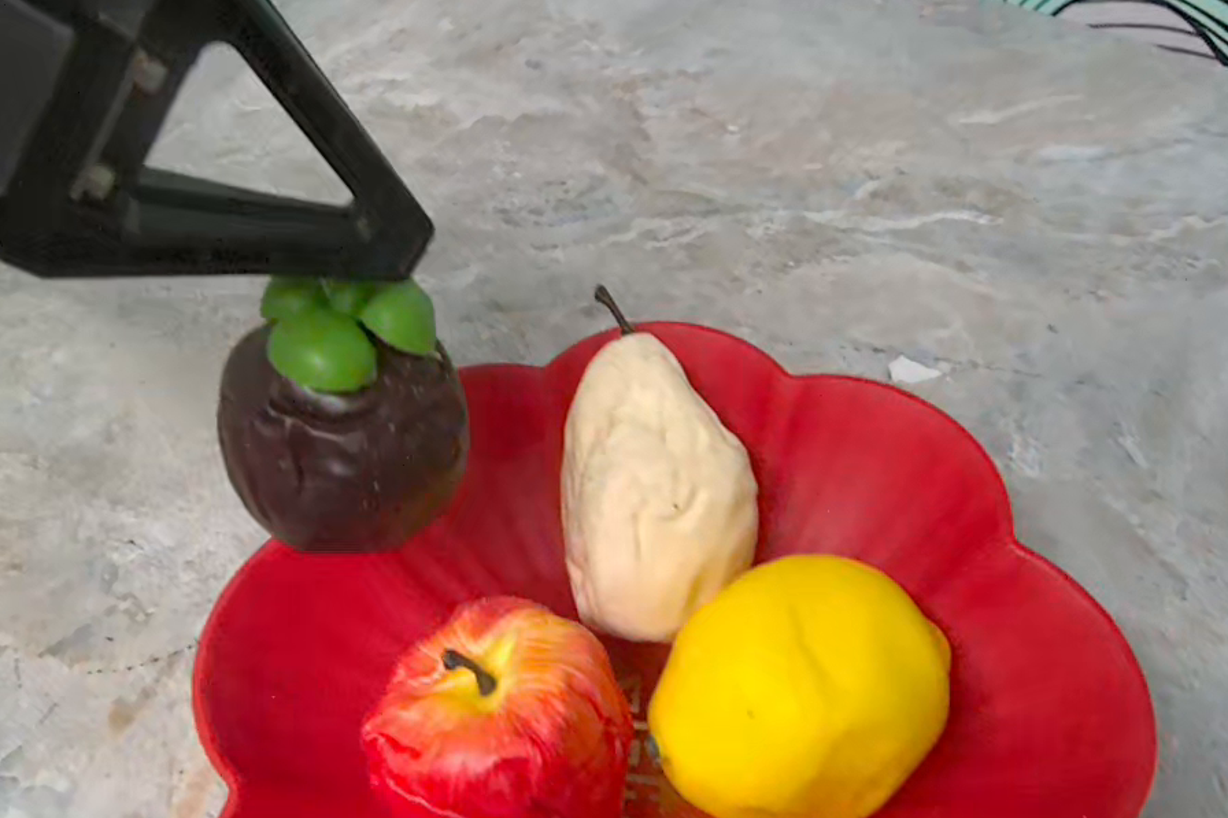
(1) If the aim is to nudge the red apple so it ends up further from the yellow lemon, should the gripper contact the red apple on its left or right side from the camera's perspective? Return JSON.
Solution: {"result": "right"}
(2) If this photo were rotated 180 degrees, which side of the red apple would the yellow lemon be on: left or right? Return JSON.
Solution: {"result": "left"}
